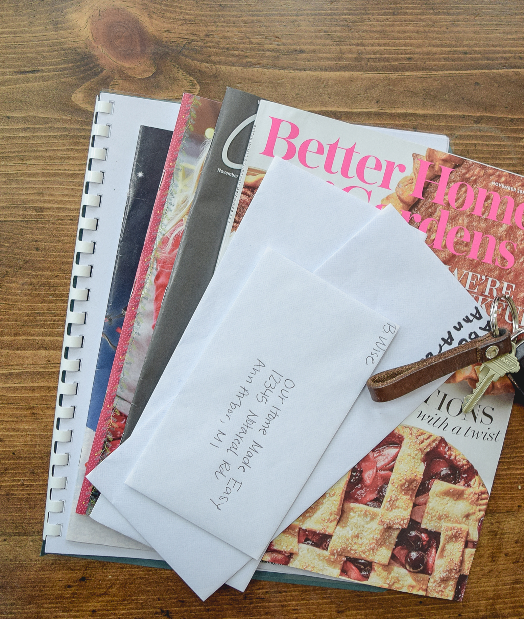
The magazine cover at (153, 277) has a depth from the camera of 32.6 centimetres.
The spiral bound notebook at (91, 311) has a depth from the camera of 33.3 centimetres.
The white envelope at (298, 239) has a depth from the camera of 31.9 centimetres.
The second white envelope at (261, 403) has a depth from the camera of 30.8 centimetres.
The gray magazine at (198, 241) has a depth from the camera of 32.0 centimetres.
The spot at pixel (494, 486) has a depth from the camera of 32.6 centimetres.
